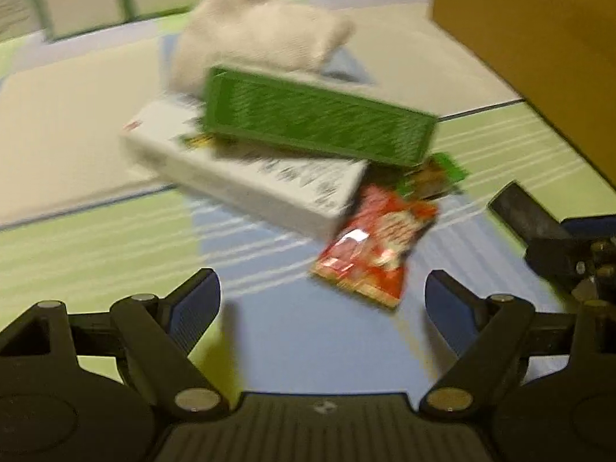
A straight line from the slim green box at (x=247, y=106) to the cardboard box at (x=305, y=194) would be 0.05 metres long.
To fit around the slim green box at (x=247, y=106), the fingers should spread 0.03 metres.
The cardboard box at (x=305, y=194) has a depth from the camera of 0.19 metres.
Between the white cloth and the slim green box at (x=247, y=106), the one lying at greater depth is the white cloth.
